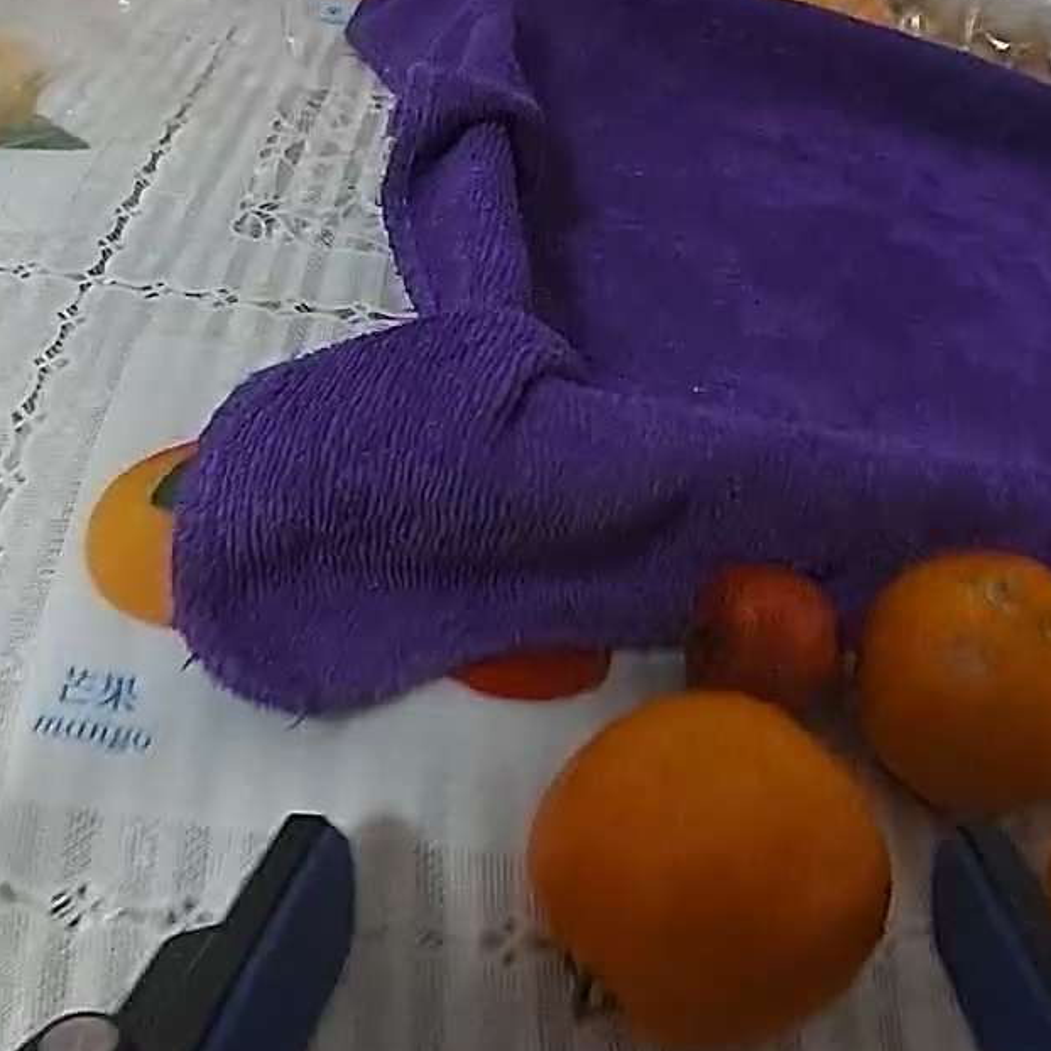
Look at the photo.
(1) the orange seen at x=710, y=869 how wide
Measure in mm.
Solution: I'd say 35 millimetres.
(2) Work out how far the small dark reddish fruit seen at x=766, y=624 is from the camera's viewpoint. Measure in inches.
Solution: I'd say 5.8 inches.
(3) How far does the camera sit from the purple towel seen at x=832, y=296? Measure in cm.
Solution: The purple towel seen at x=832, y=296 sits about 23.5 centimetres away.
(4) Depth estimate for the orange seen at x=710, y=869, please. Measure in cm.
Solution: 10.2 centimetres, roughly.
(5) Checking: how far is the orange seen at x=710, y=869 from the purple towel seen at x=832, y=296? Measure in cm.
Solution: I'd say 16.7 centimetres.
